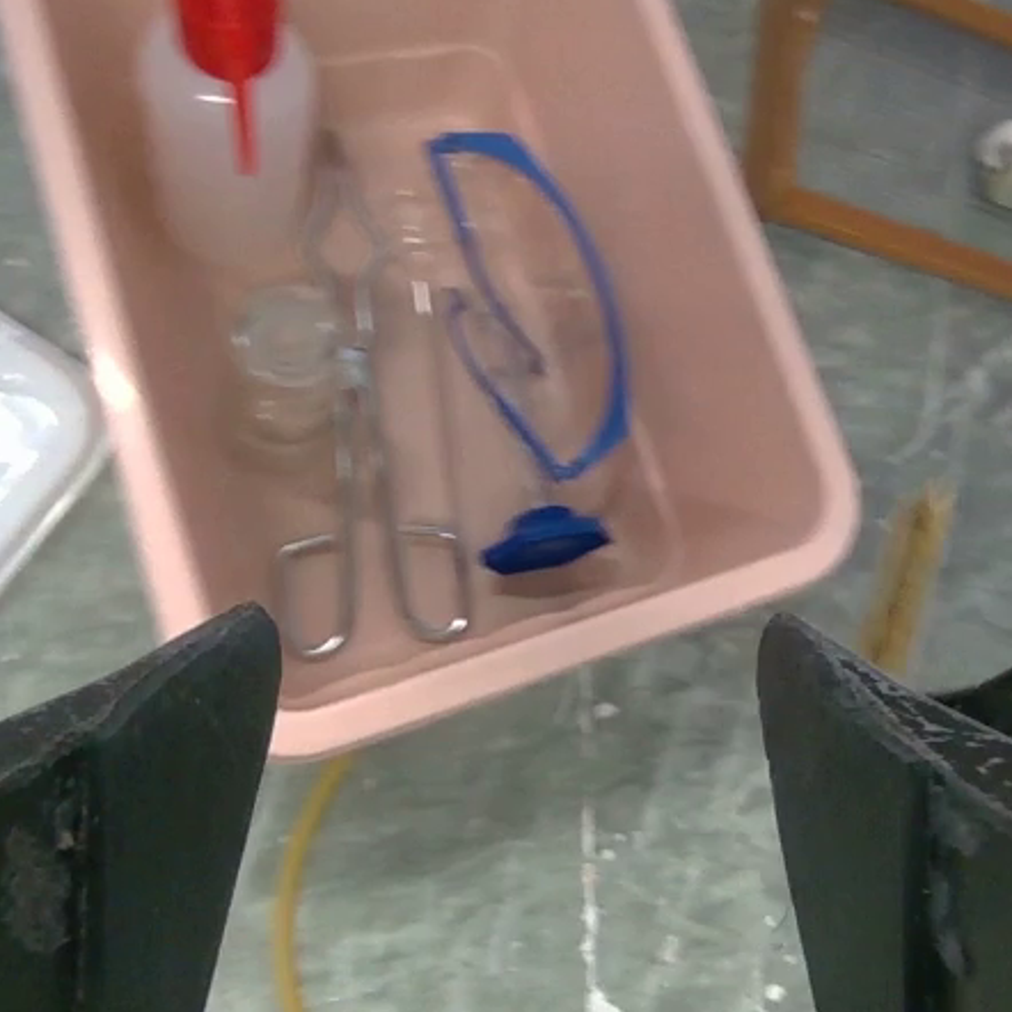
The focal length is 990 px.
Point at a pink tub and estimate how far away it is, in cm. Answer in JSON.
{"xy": [527, 44], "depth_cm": 42.2}
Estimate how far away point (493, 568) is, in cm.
40.6
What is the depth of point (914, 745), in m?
0.091
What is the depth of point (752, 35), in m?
0.548
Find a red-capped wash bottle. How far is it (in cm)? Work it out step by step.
Pixel: (225, 56)
Edges: (145, 115), (317, 115)
Apparent size = 317 - 145 = 172 px
Actual size ≈ 5.8 cm
Depth = focal length * actual size / apparent size = 990 * 5.8 / 172 = 33.4 cm
